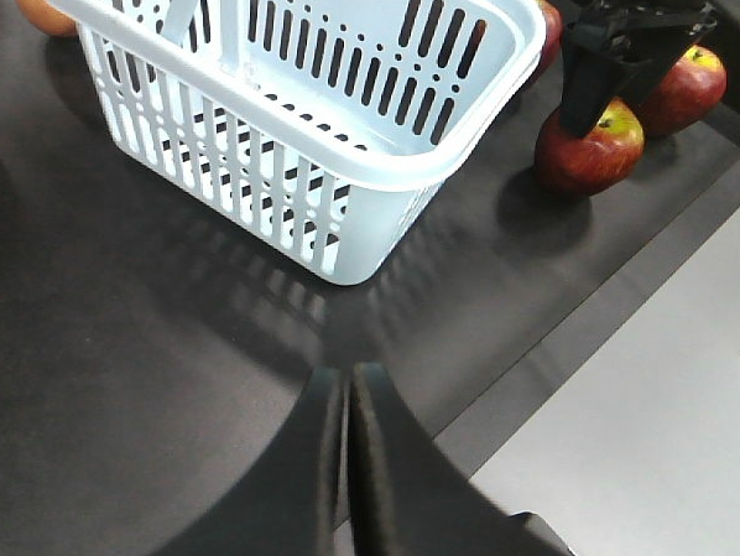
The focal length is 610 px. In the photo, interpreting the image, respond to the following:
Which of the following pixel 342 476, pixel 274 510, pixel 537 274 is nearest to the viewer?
pixel 274 510

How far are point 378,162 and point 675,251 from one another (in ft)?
0.740

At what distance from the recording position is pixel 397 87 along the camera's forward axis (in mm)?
454

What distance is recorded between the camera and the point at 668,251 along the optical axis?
395mm

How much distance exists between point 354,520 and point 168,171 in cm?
35.0

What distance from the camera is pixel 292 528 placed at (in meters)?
0.066

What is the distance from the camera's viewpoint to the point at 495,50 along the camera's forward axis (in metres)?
0.390

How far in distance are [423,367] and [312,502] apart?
32.6 cm

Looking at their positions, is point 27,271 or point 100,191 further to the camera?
point 100,191

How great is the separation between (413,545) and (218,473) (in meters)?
0.295

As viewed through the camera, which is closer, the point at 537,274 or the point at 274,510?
the point at 274,510

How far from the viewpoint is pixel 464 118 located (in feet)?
1.037

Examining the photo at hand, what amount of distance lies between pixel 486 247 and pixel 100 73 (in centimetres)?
28.5

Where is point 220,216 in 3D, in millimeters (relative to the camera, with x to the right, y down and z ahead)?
(-105, -44, 427)

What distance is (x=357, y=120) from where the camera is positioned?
19.32 inches

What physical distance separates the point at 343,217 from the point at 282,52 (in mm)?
220

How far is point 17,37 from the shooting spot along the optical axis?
48.5cm

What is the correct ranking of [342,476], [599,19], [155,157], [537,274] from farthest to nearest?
[537,274] → [155,157] → [599,19] → [342,476]

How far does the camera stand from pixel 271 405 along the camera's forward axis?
361 millimetres

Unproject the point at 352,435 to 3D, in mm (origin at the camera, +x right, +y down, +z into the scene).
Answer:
(-3, 27, 104)

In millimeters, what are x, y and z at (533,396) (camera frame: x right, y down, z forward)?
(87, 63, 327)

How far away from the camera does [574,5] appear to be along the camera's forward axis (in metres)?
0.662

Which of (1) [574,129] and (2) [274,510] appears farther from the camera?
(1) [574,129]
